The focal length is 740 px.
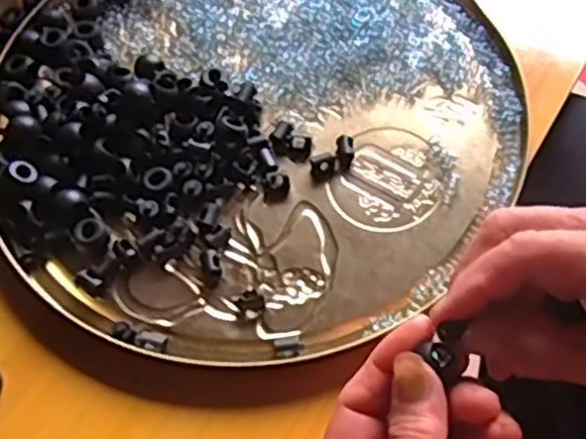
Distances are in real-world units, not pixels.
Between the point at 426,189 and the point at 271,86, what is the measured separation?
0.355ft

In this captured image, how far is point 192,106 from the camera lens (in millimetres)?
417

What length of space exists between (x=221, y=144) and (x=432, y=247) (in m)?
0.12

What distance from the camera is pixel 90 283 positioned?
0.38m

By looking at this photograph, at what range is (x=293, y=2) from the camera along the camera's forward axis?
455 mm

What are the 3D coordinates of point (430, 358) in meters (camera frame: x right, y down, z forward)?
(0.053, 0.054, 0.282)

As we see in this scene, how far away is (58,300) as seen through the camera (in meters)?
0.38

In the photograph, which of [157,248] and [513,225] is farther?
[157,248]

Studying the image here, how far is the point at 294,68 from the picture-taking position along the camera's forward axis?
434mm

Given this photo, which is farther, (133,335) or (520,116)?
(520,116)

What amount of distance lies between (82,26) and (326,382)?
25.8 centimetres

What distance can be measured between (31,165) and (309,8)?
7.21 inches

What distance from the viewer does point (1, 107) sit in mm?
429

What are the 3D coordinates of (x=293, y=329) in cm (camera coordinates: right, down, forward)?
(0.1, 5.4, 36.5)

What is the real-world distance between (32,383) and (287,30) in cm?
23.8

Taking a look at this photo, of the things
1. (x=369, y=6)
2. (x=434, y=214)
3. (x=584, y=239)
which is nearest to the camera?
(x=584, y=239)

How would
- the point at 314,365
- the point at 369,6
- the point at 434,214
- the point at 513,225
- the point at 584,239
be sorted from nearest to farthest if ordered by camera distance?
the point at 584,239
the point at 513,225
the point at 314,365
the point at 434,214
the point at 369,6

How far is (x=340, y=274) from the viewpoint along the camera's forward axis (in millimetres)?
379

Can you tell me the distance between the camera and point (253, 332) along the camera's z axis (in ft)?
1.21

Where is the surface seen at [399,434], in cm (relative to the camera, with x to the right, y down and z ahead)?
(4.0, 8.0, 27.2)

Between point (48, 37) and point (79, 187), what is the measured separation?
10.8cm

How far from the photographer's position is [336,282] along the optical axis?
377 mm
